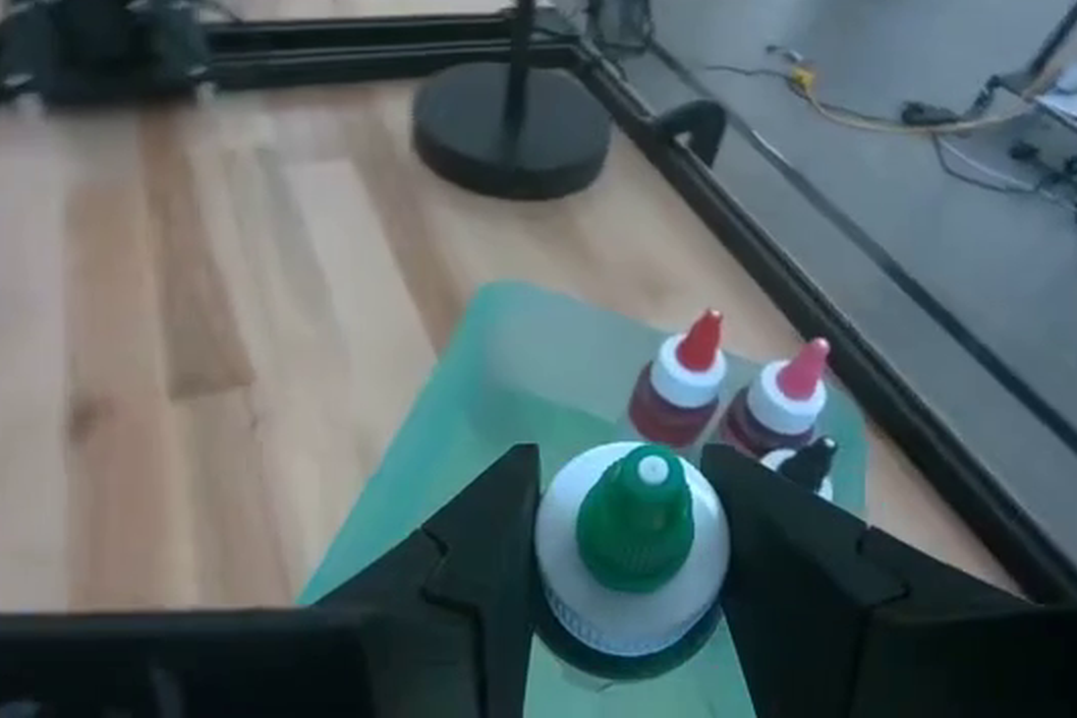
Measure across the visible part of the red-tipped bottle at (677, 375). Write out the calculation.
Physical size: about 3.1 cm
Edge pixels: (646, 366), (720, 387)
Size in the image = sqrt((720 - 646)^2 + (387 - 366)^2) = 77 px
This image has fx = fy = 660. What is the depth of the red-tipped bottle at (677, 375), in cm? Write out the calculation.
Distance = focal length * physical size / size in the image = 660 * 3.1 / 77 = 26.6 cm
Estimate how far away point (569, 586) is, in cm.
8.5
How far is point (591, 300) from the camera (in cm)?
41.5
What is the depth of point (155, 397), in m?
0.32
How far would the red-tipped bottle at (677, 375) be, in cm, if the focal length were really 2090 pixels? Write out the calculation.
Distance = focal length * physical size / size in the image = 2090 * 3.1 / 77 = 84.1 cm
